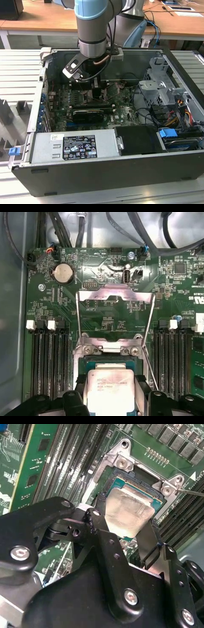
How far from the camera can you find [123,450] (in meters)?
0.131

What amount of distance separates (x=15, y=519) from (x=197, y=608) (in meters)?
0.104

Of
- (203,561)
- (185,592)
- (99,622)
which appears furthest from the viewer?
(203,561)

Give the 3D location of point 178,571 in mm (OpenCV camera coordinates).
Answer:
(43, 26, 92)

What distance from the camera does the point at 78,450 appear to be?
0.134 metres

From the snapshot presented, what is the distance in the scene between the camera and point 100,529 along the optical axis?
9.4cm

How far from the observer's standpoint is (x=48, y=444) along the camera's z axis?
0.126 metres

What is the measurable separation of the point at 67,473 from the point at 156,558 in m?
0.100

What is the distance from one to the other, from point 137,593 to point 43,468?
0.124 metres

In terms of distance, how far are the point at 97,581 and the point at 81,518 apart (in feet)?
0.174

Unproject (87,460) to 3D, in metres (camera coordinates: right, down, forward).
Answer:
(-0.012, -0.054, 0.139)

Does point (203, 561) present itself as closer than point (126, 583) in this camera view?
No

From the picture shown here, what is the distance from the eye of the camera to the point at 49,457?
138mm

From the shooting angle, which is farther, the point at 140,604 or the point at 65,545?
the point at 65,545

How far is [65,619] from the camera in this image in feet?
0.171

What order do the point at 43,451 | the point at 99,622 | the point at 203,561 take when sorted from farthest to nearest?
the point at 203,561 → the point at 43,451 → the point at 99,622

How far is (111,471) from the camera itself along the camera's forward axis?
0.468 feet

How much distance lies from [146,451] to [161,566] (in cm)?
8.9

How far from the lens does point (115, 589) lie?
62 mm

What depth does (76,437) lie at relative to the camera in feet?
0.422

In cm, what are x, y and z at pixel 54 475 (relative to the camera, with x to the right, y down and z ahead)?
(-4.1, -4.3, 14.7)

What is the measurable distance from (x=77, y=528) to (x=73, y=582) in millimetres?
45

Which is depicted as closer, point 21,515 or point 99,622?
point 99,622
